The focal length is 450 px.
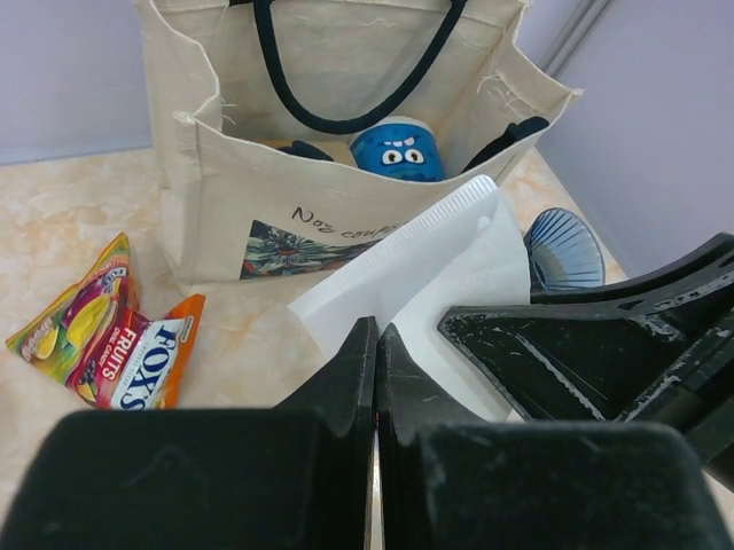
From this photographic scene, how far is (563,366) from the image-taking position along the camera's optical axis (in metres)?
0.17

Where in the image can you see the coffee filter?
(447,275)

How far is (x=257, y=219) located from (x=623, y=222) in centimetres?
60.2

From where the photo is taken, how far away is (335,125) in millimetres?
450

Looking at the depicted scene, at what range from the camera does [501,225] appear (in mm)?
167

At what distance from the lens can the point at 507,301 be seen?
0.19 meters

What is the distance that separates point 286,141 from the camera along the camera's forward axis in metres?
0.46

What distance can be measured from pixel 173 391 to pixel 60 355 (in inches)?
3.71

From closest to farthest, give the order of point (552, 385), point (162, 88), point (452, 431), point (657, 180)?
point (452, 431), point (552, 385), point (162, 88), point (657, 180)

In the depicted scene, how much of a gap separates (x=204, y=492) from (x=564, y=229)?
1.427ft

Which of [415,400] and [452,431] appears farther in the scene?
[415,400]

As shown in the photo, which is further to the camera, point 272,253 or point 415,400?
point 272,253

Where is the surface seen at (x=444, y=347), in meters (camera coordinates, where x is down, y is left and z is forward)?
(0.033, -0.033, 0.204)

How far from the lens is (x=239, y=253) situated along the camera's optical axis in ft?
1.28

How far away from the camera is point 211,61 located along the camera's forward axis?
0.35 metres

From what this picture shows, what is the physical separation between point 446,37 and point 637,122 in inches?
15.75

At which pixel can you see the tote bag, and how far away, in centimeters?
[229,172], 29.3 centimeters

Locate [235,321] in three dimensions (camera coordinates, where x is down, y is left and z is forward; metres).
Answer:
(0.046, 0.140, 0.456)

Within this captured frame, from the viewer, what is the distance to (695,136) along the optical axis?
58.6 cm
